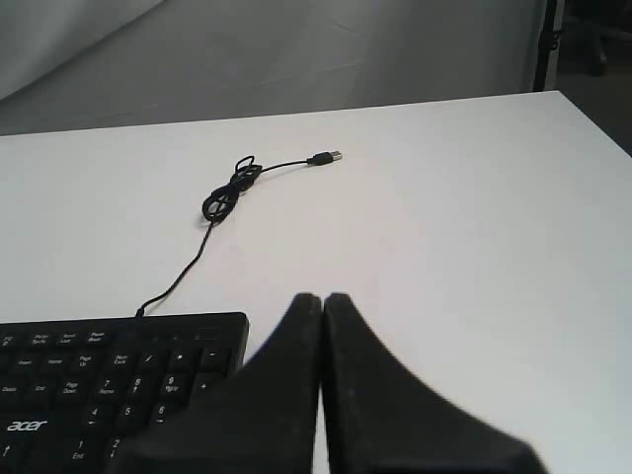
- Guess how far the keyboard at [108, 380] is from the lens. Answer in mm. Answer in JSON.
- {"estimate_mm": 285}
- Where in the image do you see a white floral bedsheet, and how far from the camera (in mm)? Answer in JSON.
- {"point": null, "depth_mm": null}
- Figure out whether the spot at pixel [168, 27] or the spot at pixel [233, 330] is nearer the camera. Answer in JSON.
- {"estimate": "spot at pixel [233, 330]"}
